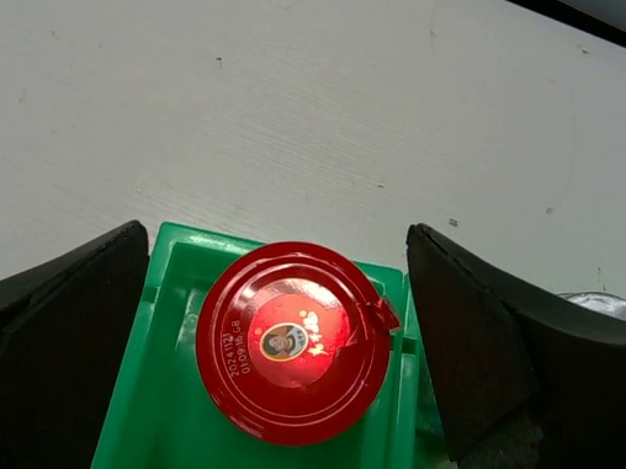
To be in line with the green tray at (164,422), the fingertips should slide 6.5 cm to the left.
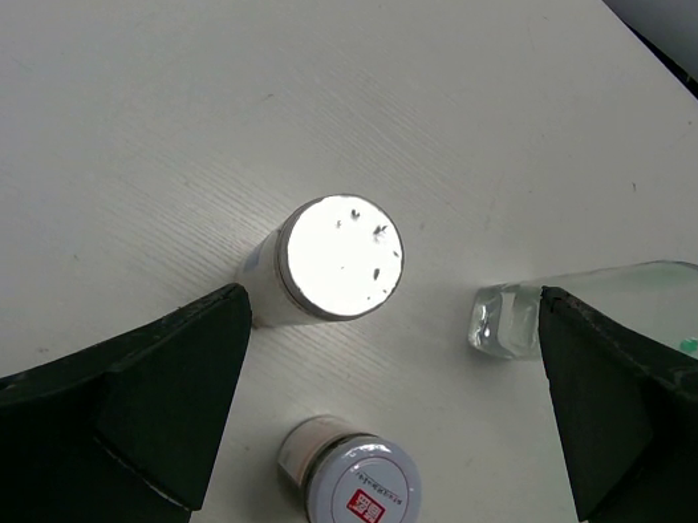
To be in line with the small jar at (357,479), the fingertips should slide 2.3 cm to the left.
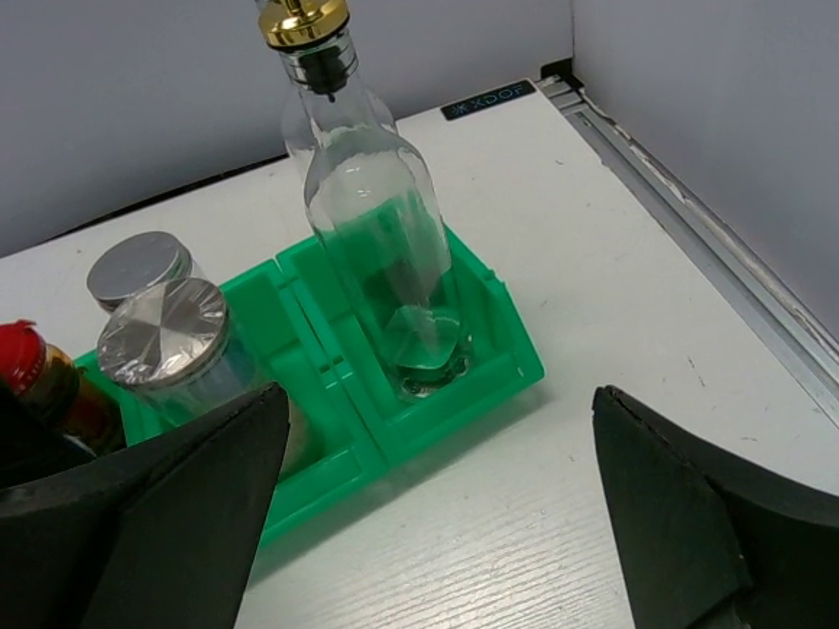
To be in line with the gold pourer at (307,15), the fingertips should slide 5.2 cm to the left.
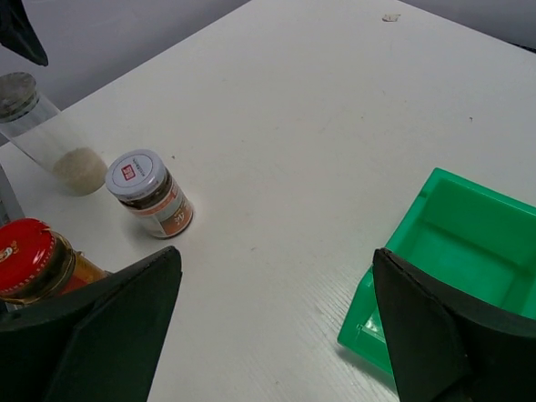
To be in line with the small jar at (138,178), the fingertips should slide 15.1 cm to the left.
